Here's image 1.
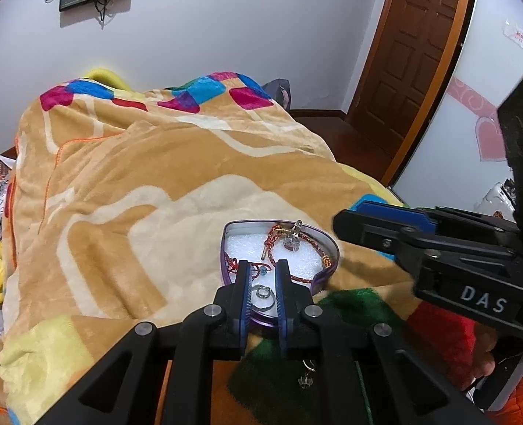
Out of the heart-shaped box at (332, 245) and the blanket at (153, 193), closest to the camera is the heart-shaped box.
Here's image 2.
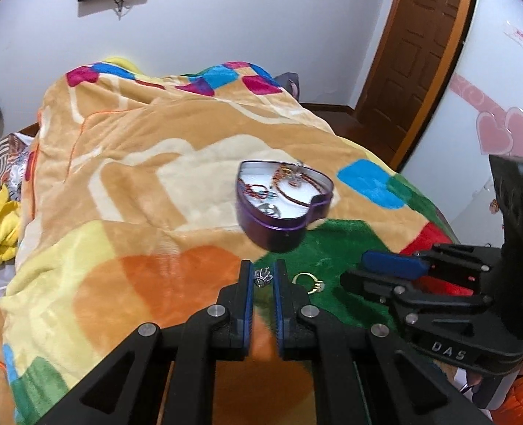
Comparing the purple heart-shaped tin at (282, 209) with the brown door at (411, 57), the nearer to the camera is the purple heart-shaped tin.
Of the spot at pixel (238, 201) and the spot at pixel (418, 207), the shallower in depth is the spot at pixel (238, 201).
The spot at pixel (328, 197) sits 212 millimeters from the camera.
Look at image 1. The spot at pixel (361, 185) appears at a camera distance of 298 millimeters.
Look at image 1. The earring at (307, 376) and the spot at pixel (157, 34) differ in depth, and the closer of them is the earring at (307, 376).
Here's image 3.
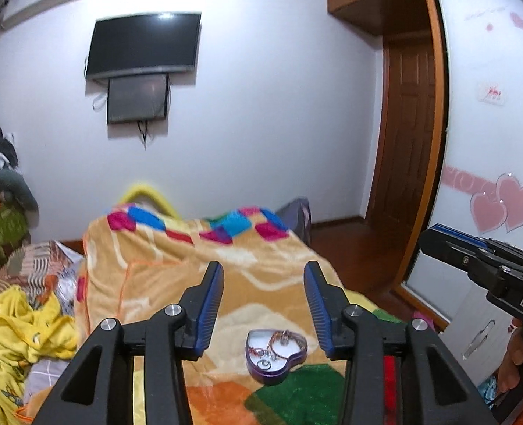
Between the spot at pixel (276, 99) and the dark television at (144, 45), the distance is 1002 millimeters.
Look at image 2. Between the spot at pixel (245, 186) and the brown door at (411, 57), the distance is 1993 millimeters.
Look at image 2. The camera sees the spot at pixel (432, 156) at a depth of 910 millimeters.
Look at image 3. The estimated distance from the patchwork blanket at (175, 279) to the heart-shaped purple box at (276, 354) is 282 millimeters.
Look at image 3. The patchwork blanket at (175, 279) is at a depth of 468 millimeters.
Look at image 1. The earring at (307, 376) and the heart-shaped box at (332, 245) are 110 millimeters apart.
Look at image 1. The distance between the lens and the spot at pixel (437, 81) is 667 millimeters.
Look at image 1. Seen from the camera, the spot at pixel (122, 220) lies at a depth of 201 millimeters.
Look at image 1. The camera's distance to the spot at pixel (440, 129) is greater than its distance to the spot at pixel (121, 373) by 737 millimeters.
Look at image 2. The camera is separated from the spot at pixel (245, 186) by 210 millimeters.
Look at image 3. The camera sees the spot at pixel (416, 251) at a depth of 1091 millimeters.
